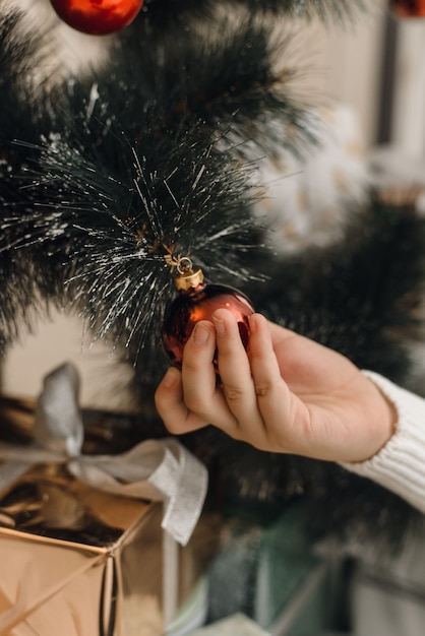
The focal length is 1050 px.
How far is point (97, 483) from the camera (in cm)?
53.8
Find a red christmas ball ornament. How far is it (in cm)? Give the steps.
Location: (200, 309)
Opposite edges: (163, 334), (237, 290)
Apparent span = √((237 - 163)² + (334 - 290)²) = 86 px
Actual span ≈ 3.8 cm
Depth = focal length × actual span / apparent span = 1050 × 3.8 / 86 = 46.4 cm
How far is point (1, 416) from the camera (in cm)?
62.2
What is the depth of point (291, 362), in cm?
53.0
